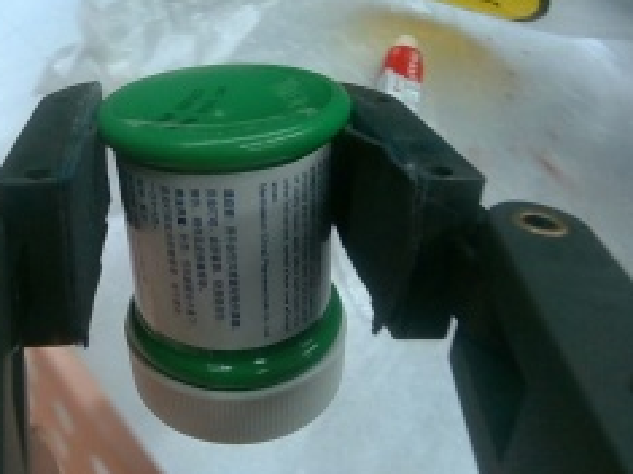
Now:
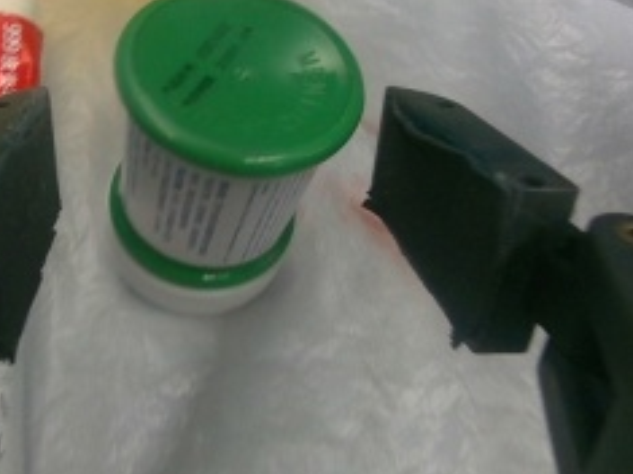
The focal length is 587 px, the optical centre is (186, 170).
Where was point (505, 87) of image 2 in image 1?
[627, 140]
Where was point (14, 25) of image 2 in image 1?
[414, 54]
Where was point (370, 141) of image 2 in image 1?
[552, 139]
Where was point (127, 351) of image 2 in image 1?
hidden
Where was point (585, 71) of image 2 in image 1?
out of view
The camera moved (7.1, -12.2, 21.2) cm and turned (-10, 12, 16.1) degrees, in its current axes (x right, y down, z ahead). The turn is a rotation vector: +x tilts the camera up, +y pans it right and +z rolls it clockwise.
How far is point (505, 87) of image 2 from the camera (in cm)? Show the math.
Same point in image 1: (627, 140)
Lens distortion: small
With the camera's turn undone = (627, 140) rotated by (10, -12, -16.1) degrees = (436, -50)
Disparity in y = -50 − 87 = -137 px
Pixels from centre = -50 − 170 = -220 px
Depth = (focal length × move down − pixels from centre × move ahead) ÷ disparity = (587 × (-12.2) − (-220) × 21.2) ÷ (-137) = (-7161.4 − (-4664)) ÷ (-137) = -2497.4 ÷ (-137) = 18.2 cm
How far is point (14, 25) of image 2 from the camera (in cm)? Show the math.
Same point in image 1: (414, 54)
Lens distortion: small
With the camera's turn undone = (414, 54) rotated by (10, -12, -16.1) degrees = (237, -91)
Disparity in x = 237 − 14 = 223 px
Pixels from centre = 237 − 186 = 51 px
Depth = (focal length × move right − pixels from centre × move ahead) ÷ disparity = (587 × 7.1 − 51 × 21.2) ÷ 223 = (4167.7 − 1081.2) ÷ 223 = 3086.5 ÷ 223 = 13.8 cm
